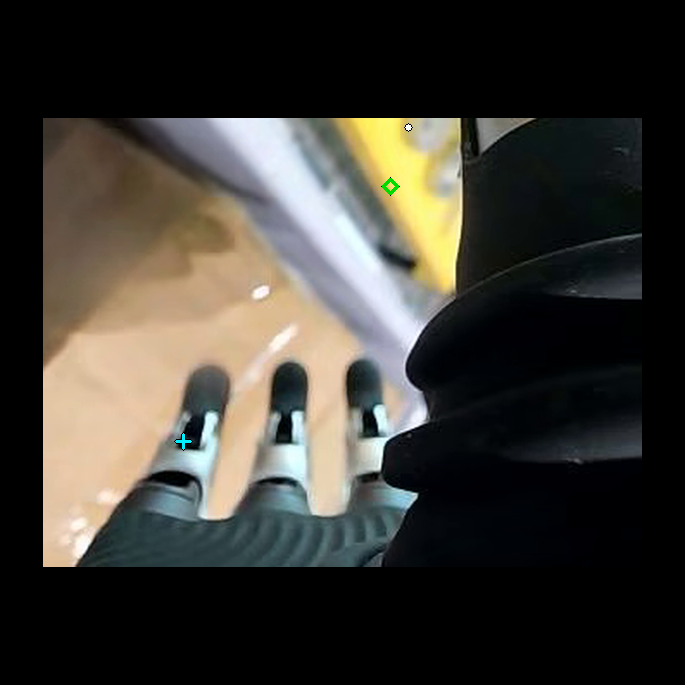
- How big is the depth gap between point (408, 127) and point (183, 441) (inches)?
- 20.3 inches.
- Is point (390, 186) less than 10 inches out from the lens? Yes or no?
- No.
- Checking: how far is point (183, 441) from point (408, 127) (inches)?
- 24.1 inches.
